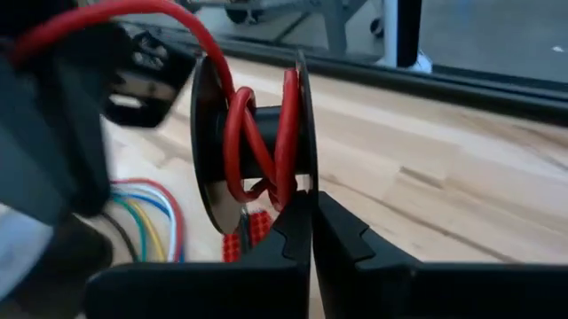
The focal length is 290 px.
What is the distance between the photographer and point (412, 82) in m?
0.318

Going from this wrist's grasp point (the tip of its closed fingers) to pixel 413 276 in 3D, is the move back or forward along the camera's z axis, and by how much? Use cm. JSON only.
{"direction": "back", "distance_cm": 7.1}

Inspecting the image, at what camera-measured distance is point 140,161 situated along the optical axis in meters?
0.388

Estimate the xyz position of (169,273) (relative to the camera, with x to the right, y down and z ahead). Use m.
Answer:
(-0.013, 0.014, 0.034)

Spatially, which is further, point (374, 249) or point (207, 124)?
point (207, 124)

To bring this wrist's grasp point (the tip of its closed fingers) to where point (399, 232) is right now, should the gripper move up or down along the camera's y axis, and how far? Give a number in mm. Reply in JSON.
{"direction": "down", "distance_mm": 44}

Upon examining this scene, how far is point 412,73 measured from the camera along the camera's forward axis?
32.5 centimetres

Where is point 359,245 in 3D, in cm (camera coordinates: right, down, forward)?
(1.8, 2.1, 6.6)

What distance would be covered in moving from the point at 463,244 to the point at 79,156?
245 millimetres

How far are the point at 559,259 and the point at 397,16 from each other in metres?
1.337

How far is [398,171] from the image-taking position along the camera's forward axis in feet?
0.888

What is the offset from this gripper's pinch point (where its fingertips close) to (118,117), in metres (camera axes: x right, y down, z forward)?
(-0.107, -0.041, 0.058)

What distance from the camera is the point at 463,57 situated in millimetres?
1497

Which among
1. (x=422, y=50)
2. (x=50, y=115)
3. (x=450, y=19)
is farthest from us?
(x=450, y=19)

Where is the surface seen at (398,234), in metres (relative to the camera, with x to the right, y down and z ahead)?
(0.094, 0.064, 0.233)

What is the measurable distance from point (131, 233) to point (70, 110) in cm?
26.5

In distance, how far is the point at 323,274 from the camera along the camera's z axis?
0.268 ft

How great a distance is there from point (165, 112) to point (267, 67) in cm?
29.7

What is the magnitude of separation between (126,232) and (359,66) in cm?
34.1

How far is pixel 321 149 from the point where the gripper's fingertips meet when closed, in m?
0.209

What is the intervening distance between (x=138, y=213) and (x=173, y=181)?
5.2cm

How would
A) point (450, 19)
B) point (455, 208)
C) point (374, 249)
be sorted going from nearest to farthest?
point (374, 249), point (455, 208), point (450, 19)

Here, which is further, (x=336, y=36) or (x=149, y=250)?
(x=336, y=36)

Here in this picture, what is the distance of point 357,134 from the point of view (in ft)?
1.029

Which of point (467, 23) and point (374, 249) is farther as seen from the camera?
point (467, 23)

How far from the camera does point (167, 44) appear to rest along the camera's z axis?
0.151 metres

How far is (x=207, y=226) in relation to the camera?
291mm
